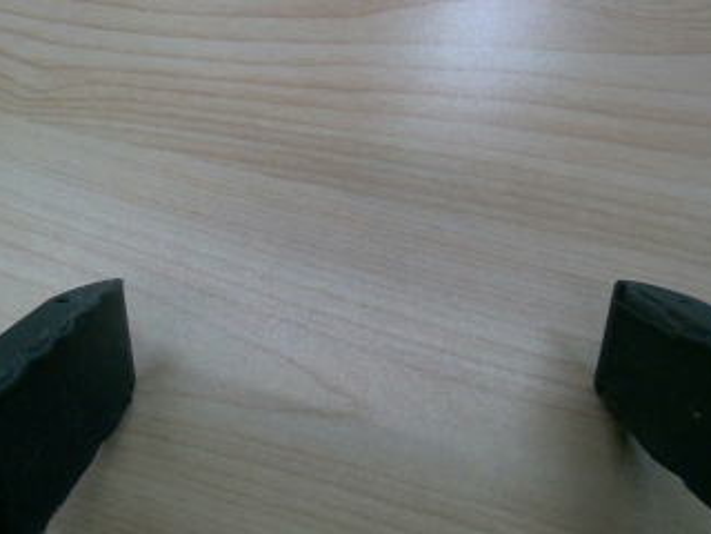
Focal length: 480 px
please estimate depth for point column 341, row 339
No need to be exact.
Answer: It's roughly 10 centimeters from the lens.
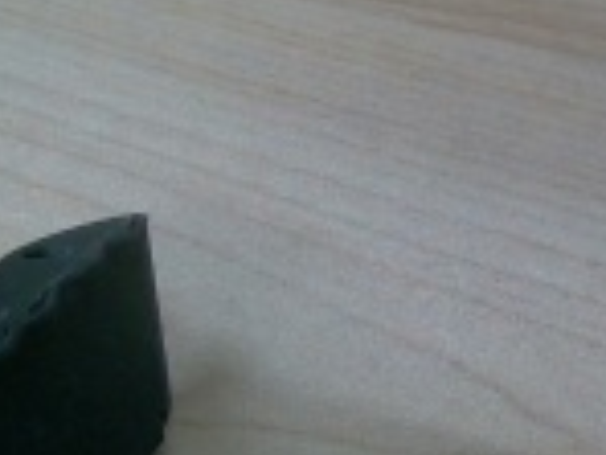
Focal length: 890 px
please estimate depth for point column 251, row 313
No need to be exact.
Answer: It's roughly 11 centimeters from the lens.
